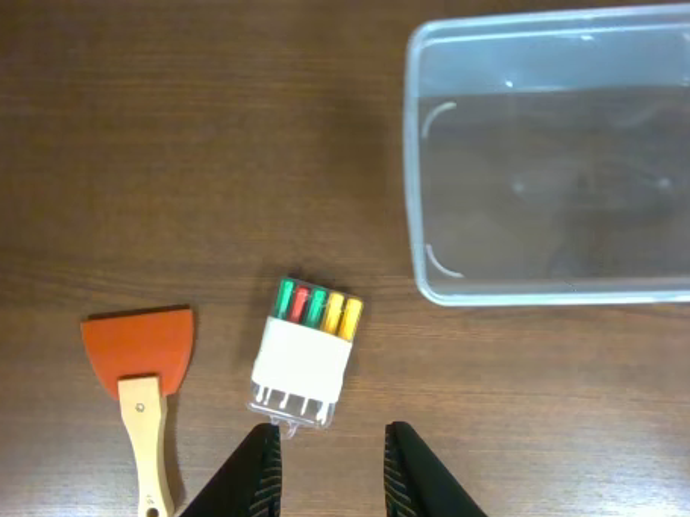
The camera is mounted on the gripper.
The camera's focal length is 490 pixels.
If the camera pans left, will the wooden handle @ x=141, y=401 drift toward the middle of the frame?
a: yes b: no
a: yes
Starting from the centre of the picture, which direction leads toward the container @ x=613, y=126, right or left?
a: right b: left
a: right
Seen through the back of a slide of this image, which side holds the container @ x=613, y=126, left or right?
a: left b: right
a: left
